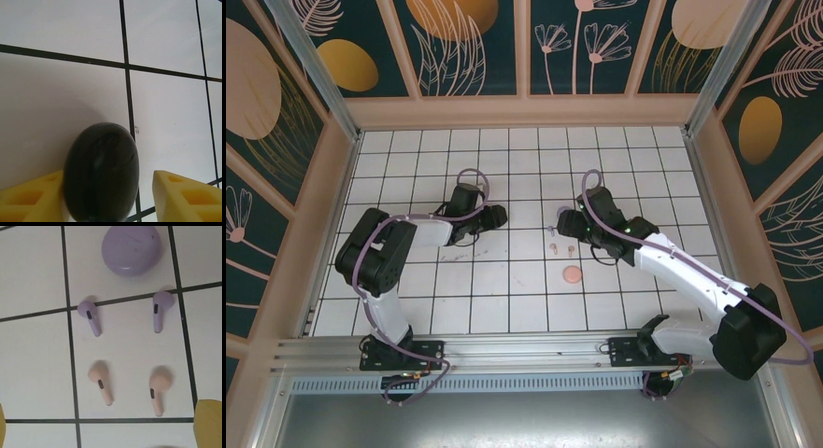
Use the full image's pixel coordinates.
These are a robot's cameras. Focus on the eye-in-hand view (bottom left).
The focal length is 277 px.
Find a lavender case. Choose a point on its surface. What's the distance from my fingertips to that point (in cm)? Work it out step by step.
Where the fingertips would meet: pixel (98, 415), depth ≈ 9.3 cm
Lavender case: pixel (131, 247), depth ≈ 22.0 cm
Forward = object depth − fingertip depth = 22.0 − 9.3 = 12.7 cm
Right of the fingertips ≈ 2.9 cm
Down from the fingertips ≈ -8.8 cm
Straight-line distance = √(forward² + right² + down²) = √(12.7² + 2.9² + (-8.8)²) = 15.7 cm
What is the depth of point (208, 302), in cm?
21.2
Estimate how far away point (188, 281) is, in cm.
22.0
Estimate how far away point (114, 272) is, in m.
0.233
